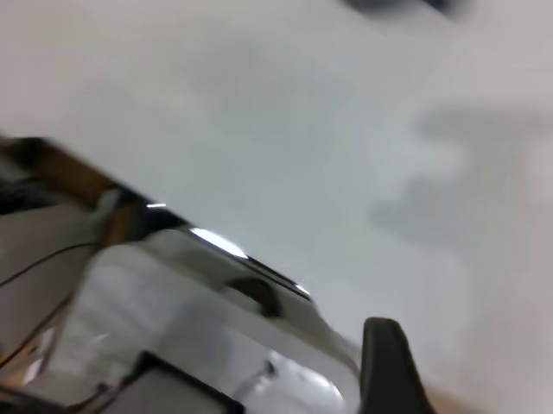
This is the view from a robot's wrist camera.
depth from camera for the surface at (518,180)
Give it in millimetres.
451 mm
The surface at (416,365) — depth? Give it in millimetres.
491 mm
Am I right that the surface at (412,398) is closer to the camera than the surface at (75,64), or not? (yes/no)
yes
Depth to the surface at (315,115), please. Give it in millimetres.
485 mm
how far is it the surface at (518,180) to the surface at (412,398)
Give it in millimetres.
412 mm
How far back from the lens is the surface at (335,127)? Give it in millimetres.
482 mm
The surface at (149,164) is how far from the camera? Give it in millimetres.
529 mm
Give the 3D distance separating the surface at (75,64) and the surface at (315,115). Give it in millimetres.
251 mm
